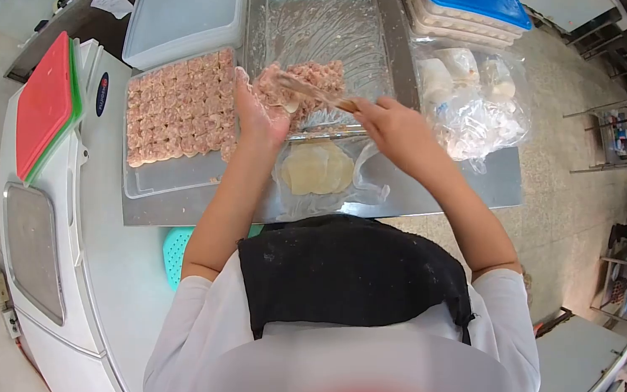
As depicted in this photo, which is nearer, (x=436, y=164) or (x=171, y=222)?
(x=436, y=164)

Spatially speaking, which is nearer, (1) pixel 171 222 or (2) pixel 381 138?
(2) pixel 381 138

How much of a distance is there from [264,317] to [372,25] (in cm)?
61.3

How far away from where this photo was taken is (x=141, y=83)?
0.47 m

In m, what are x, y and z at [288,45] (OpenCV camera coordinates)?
(-0.057, -0.333, 0.501)

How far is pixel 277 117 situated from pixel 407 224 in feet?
3.66

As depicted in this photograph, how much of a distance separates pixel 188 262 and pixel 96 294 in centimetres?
47.1

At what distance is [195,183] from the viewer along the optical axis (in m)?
0.51

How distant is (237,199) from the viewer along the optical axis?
12.91 inches

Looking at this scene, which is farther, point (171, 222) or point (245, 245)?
point (171, 222)

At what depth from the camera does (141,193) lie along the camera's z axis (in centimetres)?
50.9

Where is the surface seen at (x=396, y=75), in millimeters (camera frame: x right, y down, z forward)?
(172, -252, 479)

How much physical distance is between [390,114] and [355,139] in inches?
8.57

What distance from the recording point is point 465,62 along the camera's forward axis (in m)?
0.42

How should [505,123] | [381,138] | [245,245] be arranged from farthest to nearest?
[505,123], [381,138], [245,245]

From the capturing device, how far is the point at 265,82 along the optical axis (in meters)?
0.35

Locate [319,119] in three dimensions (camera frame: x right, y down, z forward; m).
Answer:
(0.012, -0.154, 0.509)

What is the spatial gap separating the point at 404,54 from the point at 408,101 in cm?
10.3

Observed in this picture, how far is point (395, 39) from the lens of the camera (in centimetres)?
45.9

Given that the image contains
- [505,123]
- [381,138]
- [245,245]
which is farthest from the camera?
[505,123]

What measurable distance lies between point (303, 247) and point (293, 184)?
251 millimetres

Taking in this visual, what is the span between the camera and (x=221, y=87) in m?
0.47

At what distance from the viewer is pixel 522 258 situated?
4.184 feet
